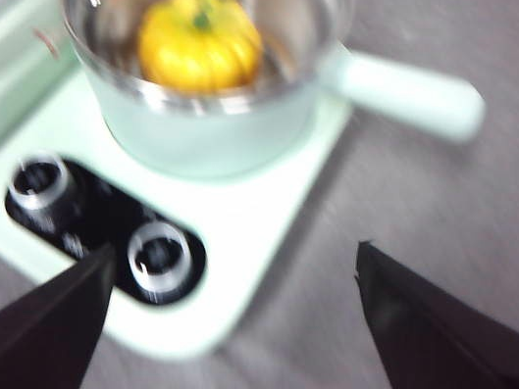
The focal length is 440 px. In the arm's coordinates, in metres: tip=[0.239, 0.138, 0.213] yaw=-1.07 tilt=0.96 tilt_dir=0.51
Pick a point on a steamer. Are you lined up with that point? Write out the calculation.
Steamer: pixel (208, 128)
Spot straight below the gripper: (237, 365)
Gap right in the image: about -0.016 m
Gap up in the image: about 0.092 m
Image right, in the arm's axes = (cos(yaw), sin(yaw)) = (cos(-1.07), sin(-1.07)) = (0.480, -0.877)
Image up, in the arm's axes = (-sin(yaw), cos(yaw)) = (0.877, 0.480)
Move = gap right * image right + gap up * image up = -0.016 * (0.480, -0.877) + 0.092 * (0.877, 0.480) = (0.073, 0.058) m
Target = tip + move = (0.239, 0.138) + (0.073, 0.058) = (0.312, 0.196) m
Distance to move = sqrt(0.073^2 + 0.058^2) = 0.093 m
Lined up (within 0.02 m)? 0.093 >= 0.02, so no
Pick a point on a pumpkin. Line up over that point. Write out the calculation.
Pumpkin: pixel (199, 45)
Spot straight below the gripper: (237, 365)
Gap right in the image: about -0.023 m
Gap up in the image: about 0.163 m
Image right, in the arm's axes = (cos(yaw), sin(yaw)) = (cos(-1.07), sin(-1.07)) = (0.480, -0.877)
Image up, in the arm's axes = (-sin(yaw), cos(yaw)) = (0.877, 0.480)
Move = gap right * image right + gap up * image up = -0.023 * (0.480, -0.877) + 0.163 * (0.877, 0.480) = (0.132, 0.098) m
Target = tip + move = (0.239, 0.138) + (0.132, 0.098) = (0.371, 0.236) m
Distance to move = sqrt(0.132^2 + 0.098^2) = 0.164 m
Lined up before moving (within 0.02 m)? 0.164 >= 0.02, so no
